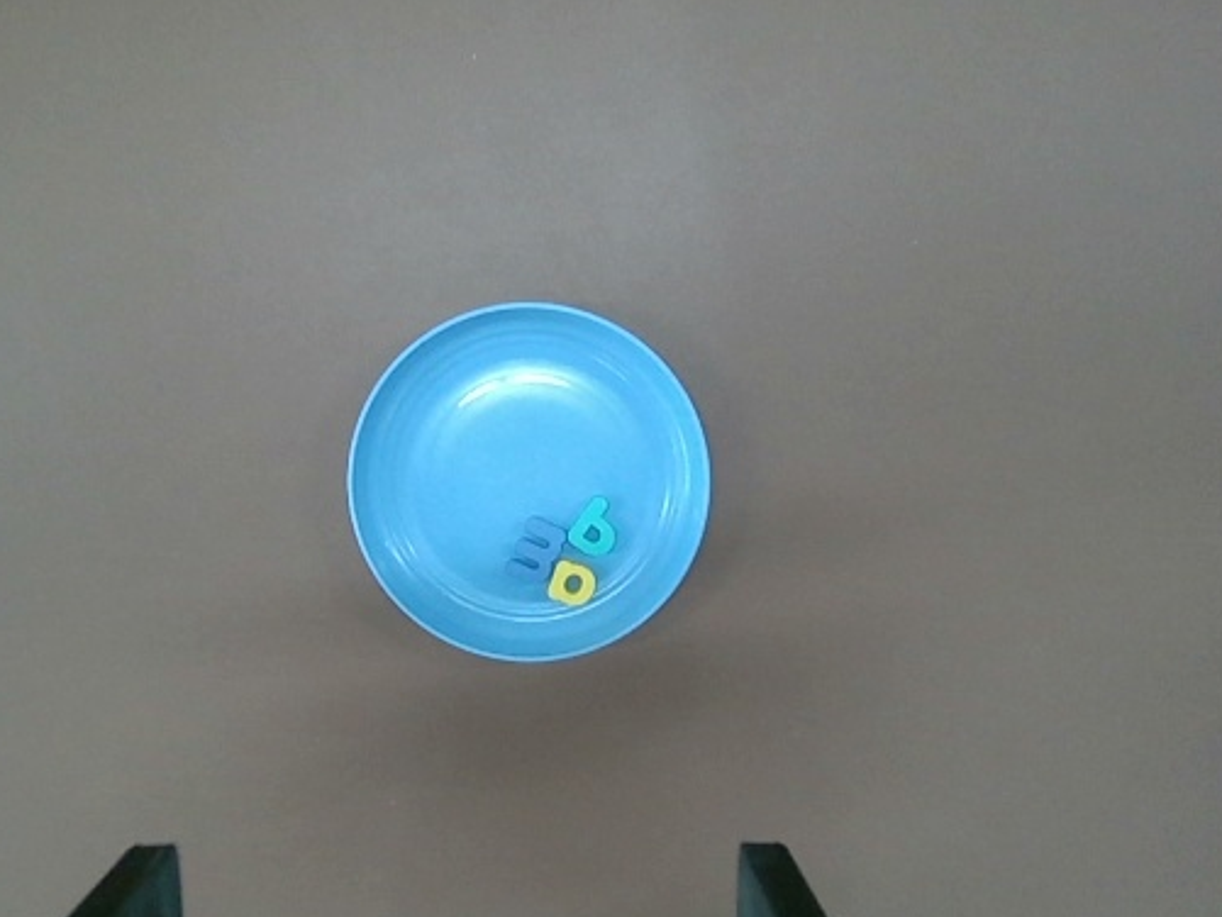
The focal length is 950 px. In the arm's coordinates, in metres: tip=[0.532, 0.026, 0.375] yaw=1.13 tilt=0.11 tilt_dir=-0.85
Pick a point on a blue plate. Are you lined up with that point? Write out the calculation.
Blue plate: pixel (528, 471)
Spot straight below the gripper: (533, 493)
Error right in the picture ≈ -0.002 m
Error up in the picture ≈ 0.012 m
Picture right, in the arm's axes = (cos(yaw), sin(yaw)) = (cos(1.13), sin(1.13)) = (0.427, 0.904)
Picture up, in the arm's axes = (-sin(yaw), cos(yaw)) = (-0.904, 0.427)
Move = error right * picture right + error up * picture up = -0.002 * (0.427, 0.904) + 0.012 * (-0.904, 0.427) = (-0.012, 0.003) m
New position = tip + move = (0.532, 0.026) + (-0.012, 0.003) = (0.520, 0.029) m
Distance to move = sqrt((-0.012)^2 + 0.003^2) = 0.012 m
Lined up (within 0.02 m)? 0.012 < 0.02, so yes
